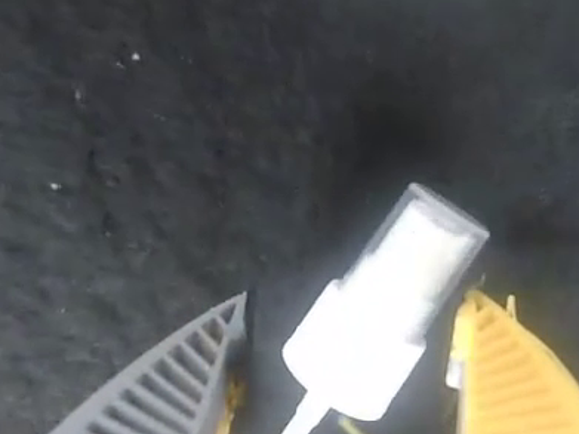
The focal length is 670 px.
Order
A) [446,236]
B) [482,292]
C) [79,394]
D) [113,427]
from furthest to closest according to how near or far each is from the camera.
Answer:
[79,394], [482,292], [446,236], [113,427]

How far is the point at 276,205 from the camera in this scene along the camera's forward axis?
14.2 cm

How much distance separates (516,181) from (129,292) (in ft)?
0.28

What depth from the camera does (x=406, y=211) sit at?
0.12 metres

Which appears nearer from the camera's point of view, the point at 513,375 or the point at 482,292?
the point at 513,375

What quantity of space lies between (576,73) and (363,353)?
0.07m

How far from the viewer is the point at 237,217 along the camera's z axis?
0.473 ft

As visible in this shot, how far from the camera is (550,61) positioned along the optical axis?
125 millimetres

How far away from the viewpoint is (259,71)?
13.7 cm

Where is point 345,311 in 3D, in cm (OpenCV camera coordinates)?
(1.0, 1.7, 12.2)

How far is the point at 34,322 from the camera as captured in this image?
0.524 ft

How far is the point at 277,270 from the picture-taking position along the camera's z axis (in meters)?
0.14

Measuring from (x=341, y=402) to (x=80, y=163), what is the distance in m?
0.07

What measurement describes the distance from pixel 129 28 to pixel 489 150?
0.252 ft

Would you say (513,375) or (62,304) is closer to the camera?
(513,375)

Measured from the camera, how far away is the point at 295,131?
0.14 metres

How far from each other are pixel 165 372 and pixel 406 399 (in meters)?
0.06

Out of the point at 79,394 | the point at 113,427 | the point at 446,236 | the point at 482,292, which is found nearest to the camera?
the point at 113,427

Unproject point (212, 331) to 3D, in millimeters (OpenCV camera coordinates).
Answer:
(-14, 20, 119)

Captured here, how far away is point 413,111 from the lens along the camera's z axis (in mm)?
132

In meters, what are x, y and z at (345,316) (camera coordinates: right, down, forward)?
(0.010, 0.018, 0.122)

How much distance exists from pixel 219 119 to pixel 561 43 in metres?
0.07

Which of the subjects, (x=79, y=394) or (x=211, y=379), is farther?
(x=79, y=394)
